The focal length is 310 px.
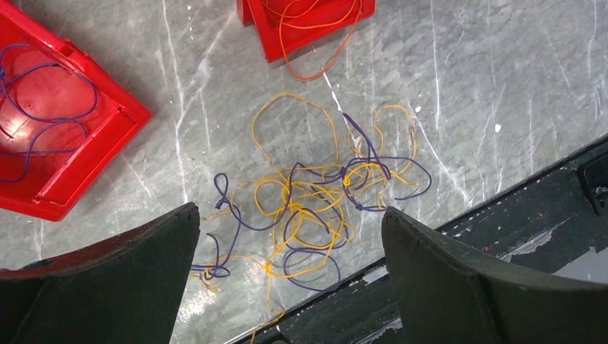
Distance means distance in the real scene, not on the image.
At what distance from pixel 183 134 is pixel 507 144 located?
1.218ft

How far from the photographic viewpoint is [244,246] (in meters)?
0.32

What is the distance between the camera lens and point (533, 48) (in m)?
0.38

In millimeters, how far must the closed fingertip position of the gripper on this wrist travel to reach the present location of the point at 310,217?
184

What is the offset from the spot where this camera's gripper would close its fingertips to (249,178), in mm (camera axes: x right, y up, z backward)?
(-49, 13, -168)

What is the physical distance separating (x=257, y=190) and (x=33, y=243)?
0.21 meters

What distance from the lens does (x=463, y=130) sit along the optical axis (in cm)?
36.1

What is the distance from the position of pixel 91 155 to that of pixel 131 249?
0.21 meters

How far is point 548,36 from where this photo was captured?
37.9cm

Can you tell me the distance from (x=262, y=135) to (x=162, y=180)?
108 millimetres

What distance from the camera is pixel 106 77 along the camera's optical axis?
232mm

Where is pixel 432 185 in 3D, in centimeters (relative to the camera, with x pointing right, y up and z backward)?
(14.9, -1.3, -35.5)

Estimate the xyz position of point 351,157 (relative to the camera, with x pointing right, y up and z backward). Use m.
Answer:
(0.053, 0.018, -0.337)

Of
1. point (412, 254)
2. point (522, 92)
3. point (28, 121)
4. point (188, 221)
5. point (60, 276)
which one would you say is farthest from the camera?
point (522, 92)

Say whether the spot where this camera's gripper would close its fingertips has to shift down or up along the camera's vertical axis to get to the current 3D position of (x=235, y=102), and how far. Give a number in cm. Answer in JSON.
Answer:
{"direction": "up", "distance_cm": 9.0}

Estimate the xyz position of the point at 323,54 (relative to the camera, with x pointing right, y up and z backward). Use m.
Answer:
(0.021, 0.127, -0.329)

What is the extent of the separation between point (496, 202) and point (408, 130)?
14.4 centimetres

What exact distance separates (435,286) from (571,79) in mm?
450

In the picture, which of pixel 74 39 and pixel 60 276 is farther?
pixel 74 39

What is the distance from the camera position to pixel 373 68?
0.34 metres

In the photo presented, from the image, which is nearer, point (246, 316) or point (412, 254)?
point (412, 254)

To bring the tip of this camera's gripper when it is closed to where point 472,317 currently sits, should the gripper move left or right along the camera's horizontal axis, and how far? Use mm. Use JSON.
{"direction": "right", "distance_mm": 44}

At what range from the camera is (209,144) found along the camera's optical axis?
1.017 feet

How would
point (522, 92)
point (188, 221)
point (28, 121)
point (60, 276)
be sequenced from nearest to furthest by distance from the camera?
point (60, 276), point (188, 221), point (28, 121), point (522, 92)

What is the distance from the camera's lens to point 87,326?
0.235 feet

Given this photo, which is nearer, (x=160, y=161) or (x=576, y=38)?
(x=160, y=161)

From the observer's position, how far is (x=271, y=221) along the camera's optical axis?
1.059ft
